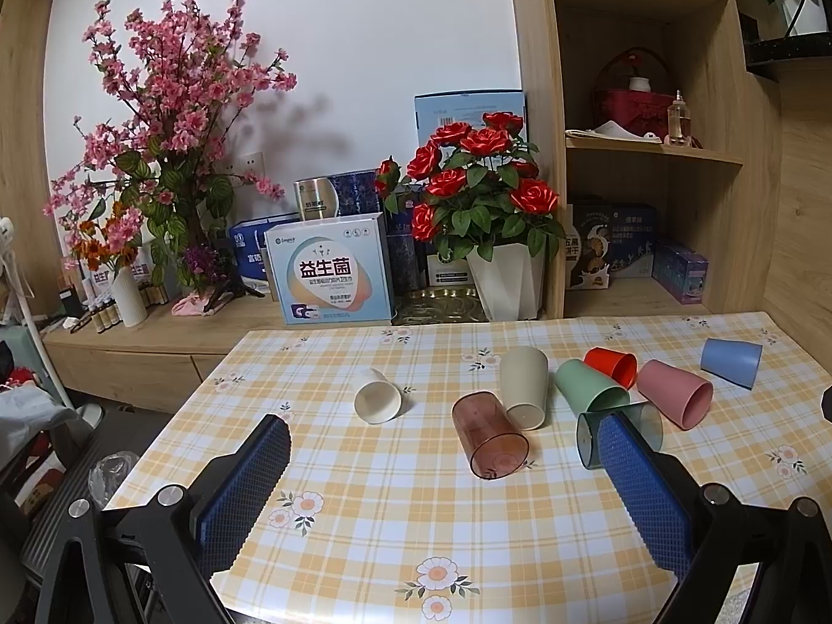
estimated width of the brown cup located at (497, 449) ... 6.0 cm.
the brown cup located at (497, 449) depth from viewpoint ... 38.5 cm.
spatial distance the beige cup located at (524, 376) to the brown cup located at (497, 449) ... 12.9 cm.
